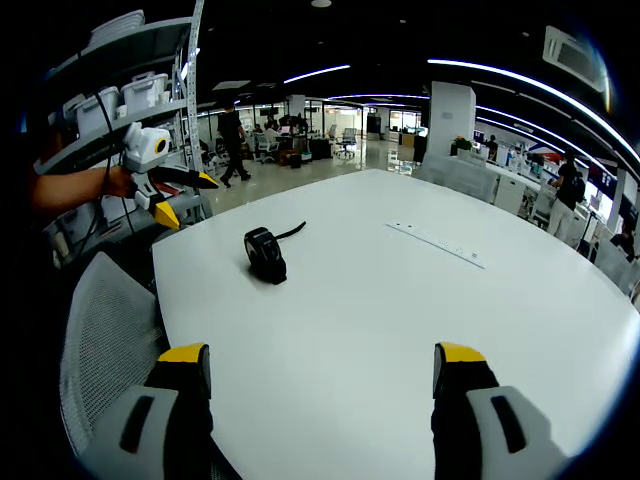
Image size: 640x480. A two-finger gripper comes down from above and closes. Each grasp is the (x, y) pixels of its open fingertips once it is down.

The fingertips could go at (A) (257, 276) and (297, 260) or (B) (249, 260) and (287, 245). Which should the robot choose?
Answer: B

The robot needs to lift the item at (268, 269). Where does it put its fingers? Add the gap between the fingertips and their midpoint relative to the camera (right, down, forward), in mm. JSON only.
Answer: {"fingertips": [[240, 256], [284, 240]], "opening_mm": 89, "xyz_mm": [-112, 2, 382]}

